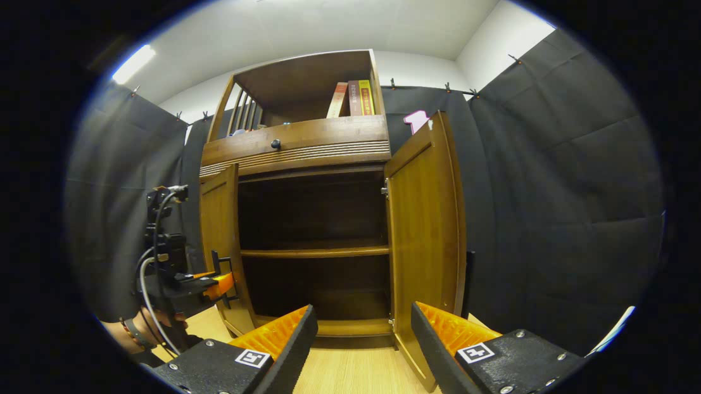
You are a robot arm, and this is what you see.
The photo places pixel column 261, row 88 at a depth of 79 cm.
Comparing how far pixel column 309, row 263 and pixel column 233, row 137 are from the camera, the nearer is pixel column 233, row 137.
Pixel column 489, row 335 sits 6 cm from the camera.
The extra depth of pixel column 398, row 108 over pixel column 368, row 248 is 56 cm.
In the real scene, pixel column 398, row 108 and pixel column 503, row 285 are separated by 131 cm, point to point.
Pixel column 503, row 285 sits 78 cm from the camera.
